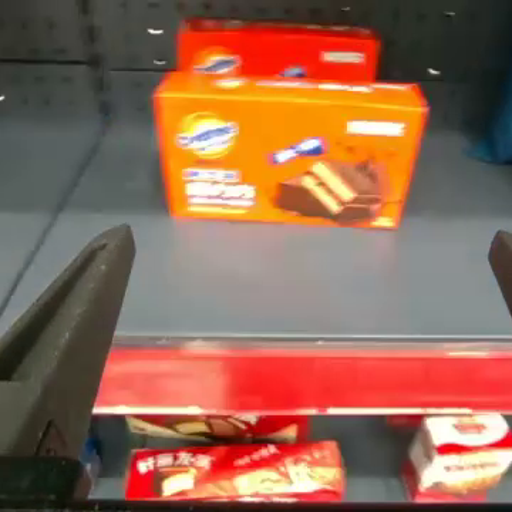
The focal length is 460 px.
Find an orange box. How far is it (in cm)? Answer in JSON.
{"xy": [289, 150], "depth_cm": 32.2}
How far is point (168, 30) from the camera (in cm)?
43.5
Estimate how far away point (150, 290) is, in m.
0.301
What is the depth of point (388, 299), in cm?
30.6
